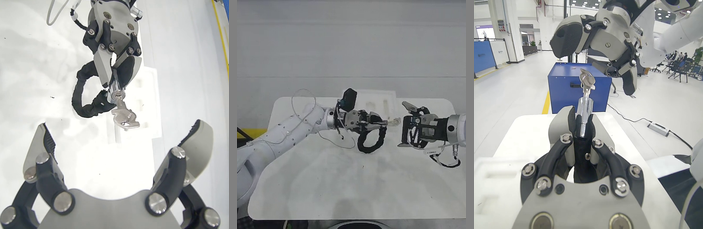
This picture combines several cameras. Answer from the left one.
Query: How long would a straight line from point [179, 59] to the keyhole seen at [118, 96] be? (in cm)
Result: About 176.3 cm
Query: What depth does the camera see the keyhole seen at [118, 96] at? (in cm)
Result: About 15.6 cm
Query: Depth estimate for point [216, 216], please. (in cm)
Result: About 6.1 cm
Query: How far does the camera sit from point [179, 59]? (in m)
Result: About 1.560 m
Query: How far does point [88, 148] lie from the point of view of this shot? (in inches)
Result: About 17.7 in
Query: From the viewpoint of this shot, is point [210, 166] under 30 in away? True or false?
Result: False
